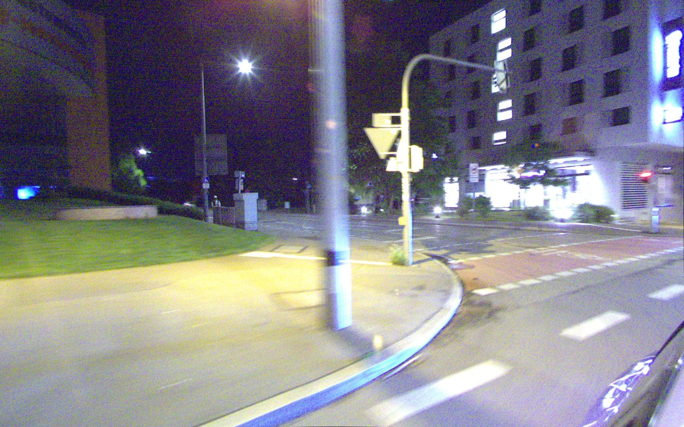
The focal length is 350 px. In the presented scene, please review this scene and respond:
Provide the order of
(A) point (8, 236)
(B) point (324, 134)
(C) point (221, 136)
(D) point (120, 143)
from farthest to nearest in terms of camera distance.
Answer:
(D) point (120, 143) > (C) point (221, 136) > (A) point (8, 236) > (B) point (324, 134)

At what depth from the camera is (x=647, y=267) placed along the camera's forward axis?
8.44 m

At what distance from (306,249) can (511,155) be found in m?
20.9

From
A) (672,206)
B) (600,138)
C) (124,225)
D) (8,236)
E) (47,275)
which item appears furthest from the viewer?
(672,206)

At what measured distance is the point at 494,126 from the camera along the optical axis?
35301 mm

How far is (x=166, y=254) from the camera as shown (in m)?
8.32

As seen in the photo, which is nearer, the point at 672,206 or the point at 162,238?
the point at 162,238

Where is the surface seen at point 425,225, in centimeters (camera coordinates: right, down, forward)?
(520, 92, 2075)

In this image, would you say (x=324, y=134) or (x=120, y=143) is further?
(x=120, y=143)

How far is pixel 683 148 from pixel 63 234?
43.3 metres

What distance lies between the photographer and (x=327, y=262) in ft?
27.8

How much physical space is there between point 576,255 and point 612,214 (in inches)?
682

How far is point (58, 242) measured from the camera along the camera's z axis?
8272 mm

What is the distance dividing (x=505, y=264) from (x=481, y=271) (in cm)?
116

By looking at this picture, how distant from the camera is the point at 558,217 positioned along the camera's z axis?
2147 cm

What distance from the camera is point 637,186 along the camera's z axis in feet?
92.1

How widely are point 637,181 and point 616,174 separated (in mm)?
3162

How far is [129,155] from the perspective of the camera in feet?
148

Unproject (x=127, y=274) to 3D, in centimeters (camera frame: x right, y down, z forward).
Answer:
(-387, 116, 651)

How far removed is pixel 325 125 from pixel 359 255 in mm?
6103

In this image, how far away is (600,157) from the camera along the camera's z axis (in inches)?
1080

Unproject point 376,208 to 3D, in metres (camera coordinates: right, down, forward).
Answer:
(4.42, -0.12, 40.02)

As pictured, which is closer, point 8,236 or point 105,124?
point 8,236
